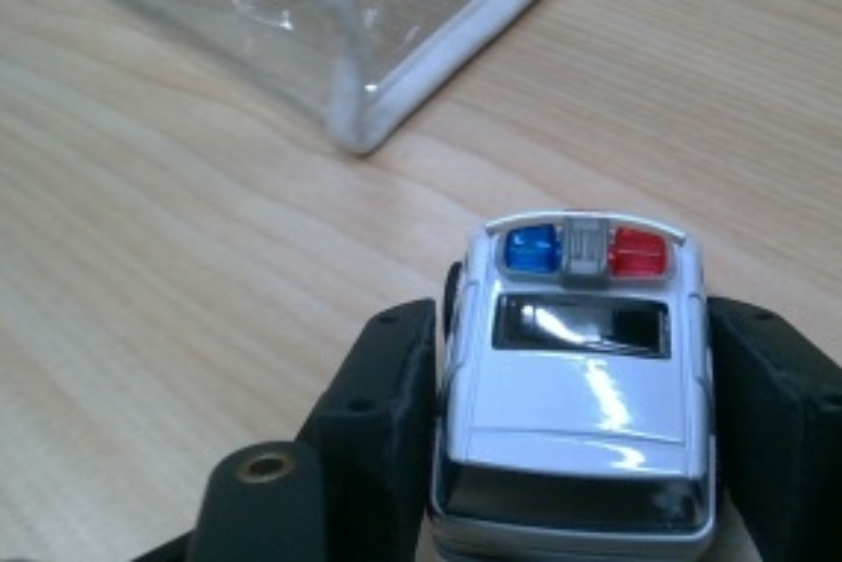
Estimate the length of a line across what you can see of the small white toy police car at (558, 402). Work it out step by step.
Physical size ~ 3.2 cm
Edges: (444, 394), (711, 413)
Apparent size = sqrt((711 - 444)**2 + (413 - 394)**2) = 268 px
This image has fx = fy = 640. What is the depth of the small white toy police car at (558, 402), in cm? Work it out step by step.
Depth = focal length * physical size / apparent size = 640 * 3.2 / 268 = 7.6 cm
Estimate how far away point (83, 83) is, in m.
0.17
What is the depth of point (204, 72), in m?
0.17
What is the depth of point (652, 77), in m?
0.16
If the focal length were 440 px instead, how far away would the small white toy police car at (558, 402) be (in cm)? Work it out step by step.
Depth = focal length * physical size / apparent size = 440 * 3.2 / 268 = 5.3 cm
